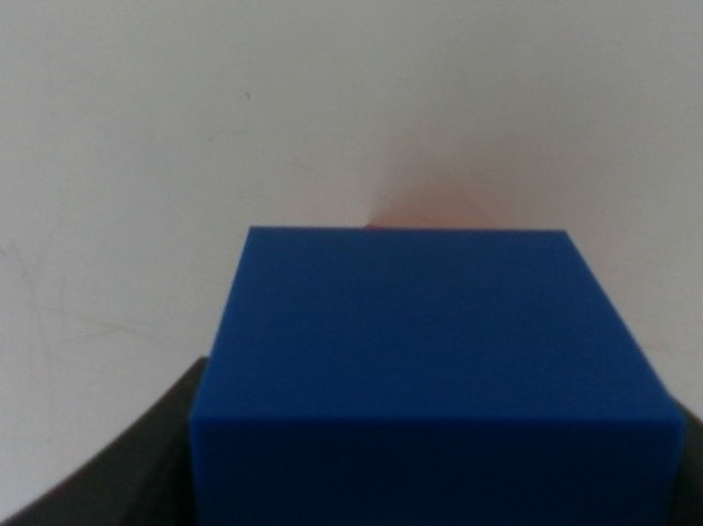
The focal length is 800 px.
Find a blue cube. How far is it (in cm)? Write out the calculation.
Location: (432, 392)
Edge pixels: (204, 377), (656, 377)
Apparent size = 656 - 204 = 452 px
Actual size ≈ 5.9 cm
Depth = focal length · actual size / apparent size = 800 · 5.9 / 452 = 10.4 cm
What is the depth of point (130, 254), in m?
0.23
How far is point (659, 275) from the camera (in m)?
0.23
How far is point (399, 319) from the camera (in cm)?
11.8
